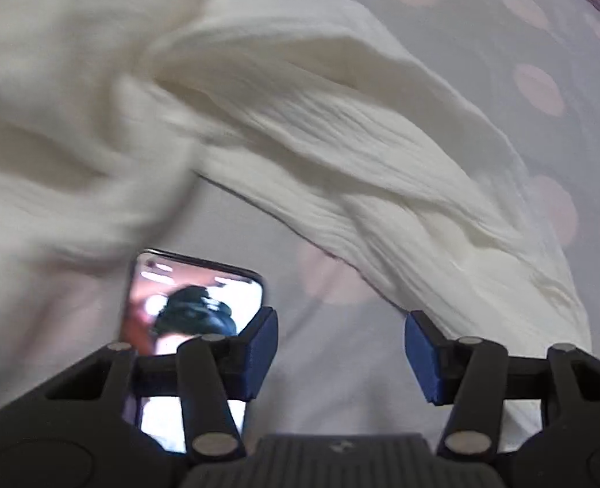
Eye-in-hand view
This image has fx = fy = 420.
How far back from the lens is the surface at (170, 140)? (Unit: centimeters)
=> 23.5 cm
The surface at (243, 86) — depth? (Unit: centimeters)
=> 22.2 cm
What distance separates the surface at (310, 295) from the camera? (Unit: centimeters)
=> 23.4 cm
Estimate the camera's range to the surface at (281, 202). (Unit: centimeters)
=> 24.5 cm
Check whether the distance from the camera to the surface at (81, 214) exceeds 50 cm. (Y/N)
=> N
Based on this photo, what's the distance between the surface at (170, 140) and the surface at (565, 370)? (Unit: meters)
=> 0.223 m
